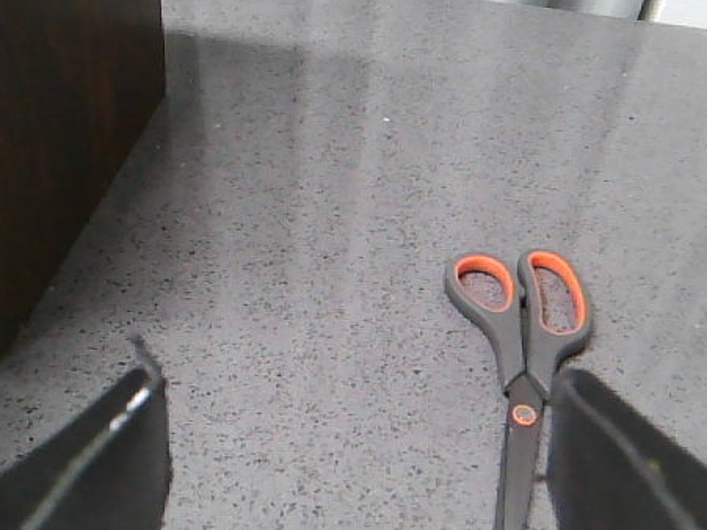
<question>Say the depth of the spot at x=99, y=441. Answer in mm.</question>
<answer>I'd estimate 91 mm.</answer>
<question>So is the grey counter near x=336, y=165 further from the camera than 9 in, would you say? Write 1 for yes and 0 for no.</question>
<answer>1</answer>
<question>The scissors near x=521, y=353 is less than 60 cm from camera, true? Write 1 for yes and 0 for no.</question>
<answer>1</answer>
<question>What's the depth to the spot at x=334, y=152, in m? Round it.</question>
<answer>It's roughly 0.51 m from the lens.</answer>
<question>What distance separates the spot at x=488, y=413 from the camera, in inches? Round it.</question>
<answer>That's 14 in.</answer>
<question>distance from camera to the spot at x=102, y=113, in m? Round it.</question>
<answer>The spot at x=102, y=113 sits about 0.43 m away.</answer>
